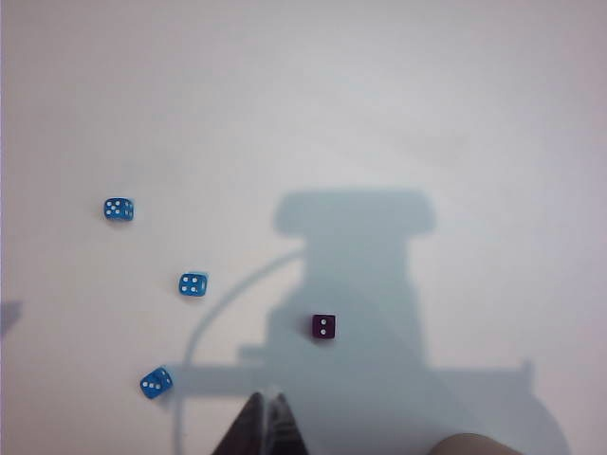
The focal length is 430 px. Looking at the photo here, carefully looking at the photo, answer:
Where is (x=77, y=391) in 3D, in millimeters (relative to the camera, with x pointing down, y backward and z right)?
(88, -232, -124)

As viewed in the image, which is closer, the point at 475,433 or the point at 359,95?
the point at 475,433

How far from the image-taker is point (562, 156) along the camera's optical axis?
240 millimetres

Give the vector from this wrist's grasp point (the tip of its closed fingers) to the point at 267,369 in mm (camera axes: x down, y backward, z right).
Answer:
(38, -132, -13)

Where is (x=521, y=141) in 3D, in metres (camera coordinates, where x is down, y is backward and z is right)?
(-0.047, -0.243, 0.119)

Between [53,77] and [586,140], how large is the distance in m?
0.318

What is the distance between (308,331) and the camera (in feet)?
0.756

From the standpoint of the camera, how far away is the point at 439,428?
21.8 centimetres

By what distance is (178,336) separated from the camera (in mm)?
234

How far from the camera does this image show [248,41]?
0.870 ft

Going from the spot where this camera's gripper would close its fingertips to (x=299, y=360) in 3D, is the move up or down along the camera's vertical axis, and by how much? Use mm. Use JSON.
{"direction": "down", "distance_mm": 34}

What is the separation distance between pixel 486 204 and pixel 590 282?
0.216 ft

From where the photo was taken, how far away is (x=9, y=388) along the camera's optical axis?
0.235 m

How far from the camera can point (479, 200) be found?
0.781 feet

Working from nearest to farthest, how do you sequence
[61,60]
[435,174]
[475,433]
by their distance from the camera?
[475,433], [435,174], [61,60]

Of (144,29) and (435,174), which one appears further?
(144,29)

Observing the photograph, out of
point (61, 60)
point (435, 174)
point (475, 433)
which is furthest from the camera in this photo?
point (61, 60)

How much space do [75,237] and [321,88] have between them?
16.7 cm

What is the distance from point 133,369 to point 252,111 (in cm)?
15.9

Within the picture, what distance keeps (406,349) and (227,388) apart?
96 millimetres

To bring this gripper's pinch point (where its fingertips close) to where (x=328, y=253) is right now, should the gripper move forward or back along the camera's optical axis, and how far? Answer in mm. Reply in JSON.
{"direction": "forward", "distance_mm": 142}

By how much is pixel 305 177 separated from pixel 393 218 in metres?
0.054

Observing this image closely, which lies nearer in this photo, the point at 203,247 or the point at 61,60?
the point at 203,247

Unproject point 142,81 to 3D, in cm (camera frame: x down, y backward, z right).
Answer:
(-8.8, -26.5, -10.1)

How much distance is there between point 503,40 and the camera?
255mm

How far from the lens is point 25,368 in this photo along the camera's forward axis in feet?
0.774

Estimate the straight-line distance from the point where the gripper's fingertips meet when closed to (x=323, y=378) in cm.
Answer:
13.8
